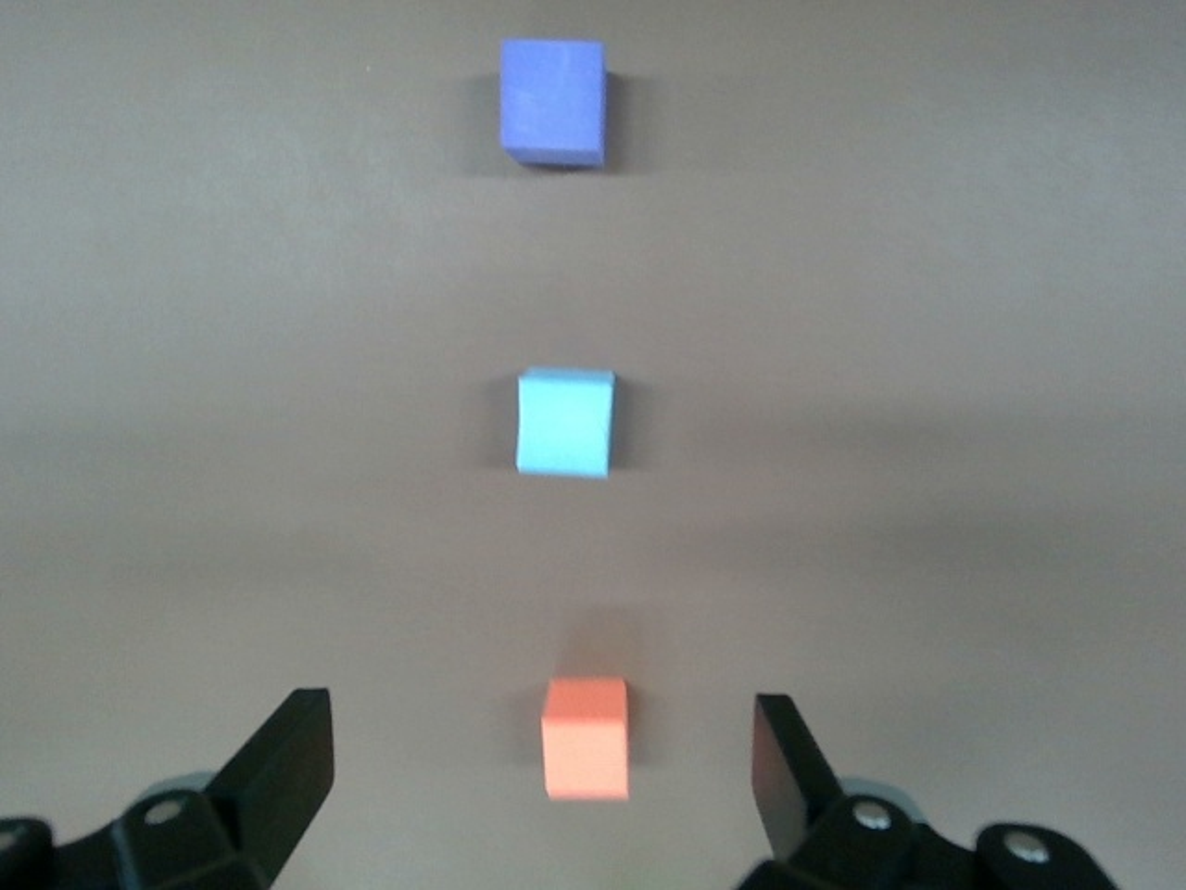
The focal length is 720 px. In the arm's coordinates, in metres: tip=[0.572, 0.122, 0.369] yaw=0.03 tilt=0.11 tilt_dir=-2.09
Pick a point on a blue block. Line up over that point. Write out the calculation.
Blue block: pixel (566, 423)
Going straight down, the gripper lands at: (602, 440)
Error right in the picture: about -0.024 m
Error up in the picture: about 0.011 m
Picture right, in the arm's axes = (cos(yaw), sin(yaw)) = (cos(0.03), sin(0.03)) = (1.000, 0.030)
Picture up, in the arm's axes = (-sin(yaw), cos(yaw)) = (-0.030, 1.000)
Move = error right * picture right + error up * picture up = -0.024 * (1.000, 0.030) + 0.011 * (-0.030, 1.000) = (-0.024, 0.010) m
New position = tip + move = (0.572, 0.122) + (-0.024, 0.010) = (0.548, 0.132) m
Distance to move = sqrt((-0.024)^2 + 0.010^2) = 0.026 m
Lined up before the move (within 0.02 m)? 0.026 >= 0.02, so no
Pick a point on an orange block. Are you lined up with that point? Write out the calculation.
Orange block: pixel (584, 737)
Going straight down, the gripper lands at: (602, 440)
Error right in the picture: about -0.016 m
Error up in the picture: about -0.224 m
Picture right, in the arm's axes = (cos(yaw), sin(yaw)) = (cos(0.03), sin(0.03)) = (1.000, 0.030)
Picture up, in the arm's axes = (-sin(yaw), cos(yaw)) = (-0.030, 1.000)
Move = error right * picture right + error up * picture up = -0.016 * (1.000, 0.030) + (-0.224) * (-0.030, 1.000) = (-0.009, -0.224) m
New position = tip + move = (0.572, 0.122) + (-0.009, -0.224) = (0.563, -0.102) m
Distance to move = sqrt((-0.009)^2 + (-0.224)^2) = 0.224 m
Lined up (within 0.02 m)? 0.224 >= 0.02, so no
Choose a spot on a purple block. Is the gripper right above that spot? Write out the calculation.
Purple block: pixel (553, 97)
Going straight down, the gripper lands at: (602, 440)
Error right in the picture: about -0.027 m
Error up in the picture: about 0.209 m
Picture right, in the arm's axes = (cos(yaw), sin(yaw)) = (cos(0.03), sin(0.03)) = (1.000, 0.030)
Picture up, in the arm's axes = (-sin(yaw), cos(yaw)) = (-0.030, 1.000)
Move = error right * picture right + error up * picture up = -0.027 * (1.000, 0.030) + 0.209 * (-0.030, 1.000) = (-0.033, 0.208) m
New position = tip + move = (0.572, 0.122) + (-0.033, 0.208) = (0.539, 0.330) m
Distance to move = sqrt((-0.033)^2 + 0.208^2) = 0.211 m
Lined up (within 0.02 m)? 0.211 >= 0.02, so no
